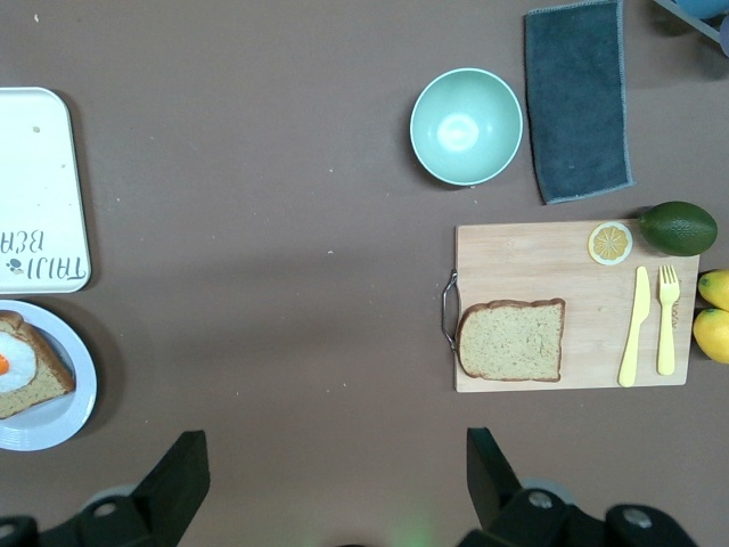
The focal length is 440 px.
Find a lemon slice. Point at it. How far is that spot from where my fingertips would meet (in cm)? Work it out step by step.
Where the fingertips would meet: pixel (337, 435), depth ≈ 16.4 cm
Lemon slice: pixel (611, 239), depth ≈ 58.5 cm
Forward = object depth - fingertip depth = 58.5 - 16.4 = 42.1 cm
Right of the fingertips ≈ 33.7 cm
Down from the fingertips ≈ -10.7 cm
Distance = √(forward² + right² + down²) = √(42.1² + 33.7² + (-10.7)²) = 55.0 cm
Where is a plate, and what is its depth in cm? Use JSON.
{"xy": [54, 421], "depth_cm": 61.3}
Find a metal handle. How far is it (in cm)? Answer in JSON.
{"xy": [453, 272], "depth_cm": 60.2}
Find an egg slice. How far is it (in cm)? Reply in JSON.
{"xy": [16, 353], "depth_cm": 57.6}
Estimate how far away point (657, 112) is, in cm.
56.4
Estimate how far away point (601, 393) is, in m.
0.64
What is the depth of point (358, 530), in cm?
68.0
